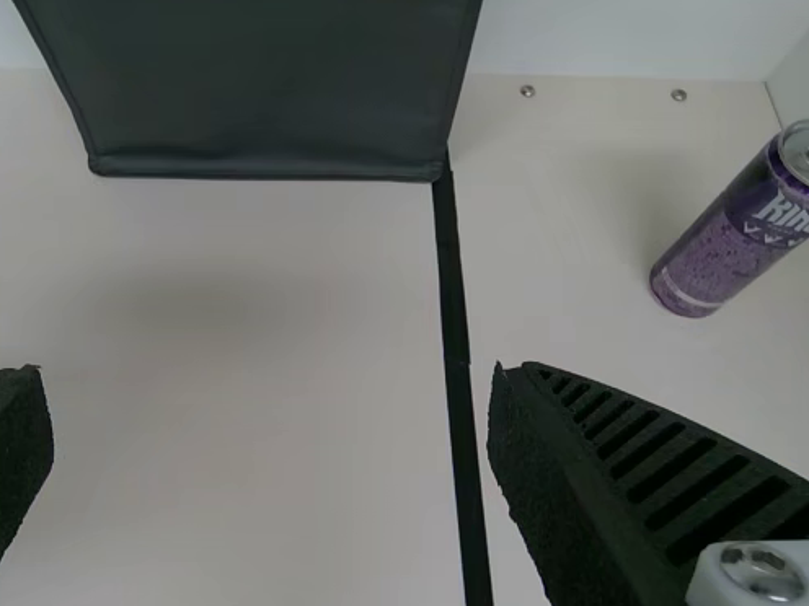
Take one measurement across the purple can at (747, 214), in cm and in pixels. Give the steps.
True span ≈ 5.3 cm
Endpoints: (726, 189), (783, 254)
Span in the image = √((783 − 726)² + (254 − 189)²) = 86 px
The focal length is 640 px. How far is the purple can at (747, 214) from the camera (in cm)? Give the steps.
Depth = focal length × true span ÷ span in the image = 640 × 5.3 ÷ 86 = 39.4 cm
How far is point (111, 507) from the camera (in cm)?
42.4
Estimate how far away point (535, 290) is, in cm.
49.9
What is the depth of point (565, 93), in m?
0.590
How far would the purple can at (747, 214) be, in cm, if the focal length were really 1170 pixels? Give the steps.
Depth = focal length × true span ÷ span in the image = 1170 × 5.3 ÷ 86 = 72.1 cm
